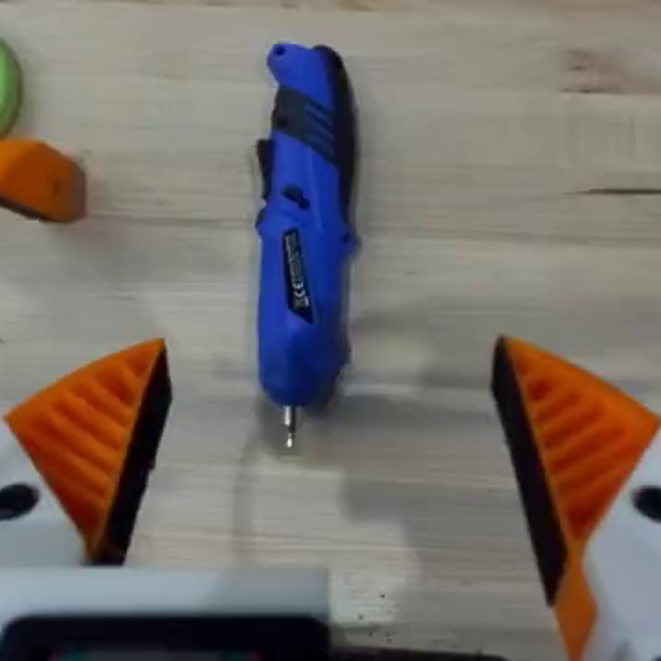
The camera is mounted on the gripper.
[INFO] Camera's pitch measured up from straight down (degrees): 2
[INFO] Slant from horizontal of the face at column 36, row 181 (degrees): 85
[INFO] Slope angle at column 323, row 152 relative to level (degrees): 13
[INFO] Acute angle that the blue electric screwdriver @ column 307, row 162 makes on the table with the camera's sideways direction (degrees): 90
